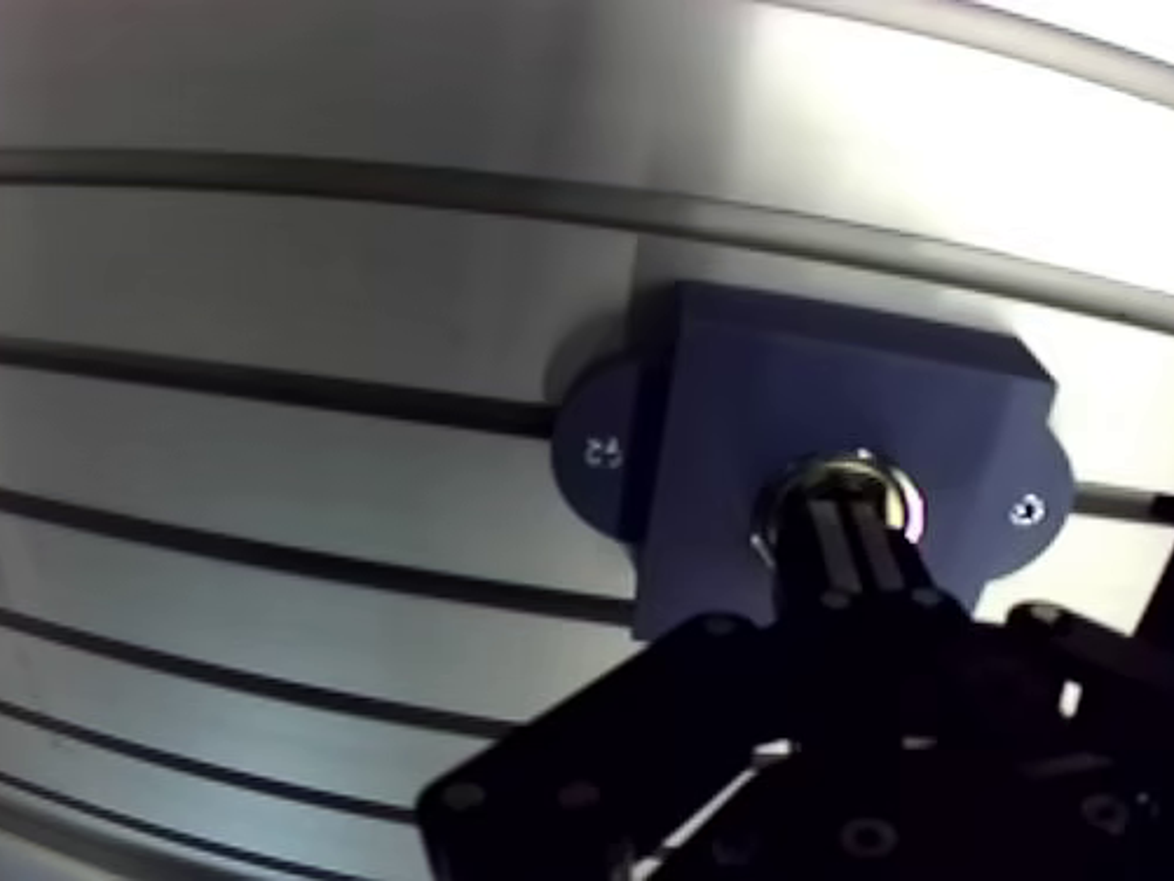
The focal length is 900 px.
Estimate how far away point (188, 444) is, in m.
0.201
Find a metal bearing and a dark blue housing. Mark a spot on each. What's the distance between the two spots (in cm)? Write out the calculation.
Metal bearing: pixel (905, 497), depth: about 17.7 cm
Dark blue housing: pixel (713, 434), depth: about 17.5 cm
Gap across the image: about 4.1 cm
Depth gap = 17.7 - 17.5 = 0.2 cm
Distance = sqrt(gap across the image^2 + depth gap^2) = sqrt(4.1^2 + 0.2^2) = 4.1 cm
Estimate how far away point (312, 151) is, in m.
0.167
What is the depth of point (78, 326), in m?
0.185
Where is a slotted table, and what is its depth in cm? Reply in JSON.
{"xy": [275, 282], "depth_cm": 18.1}
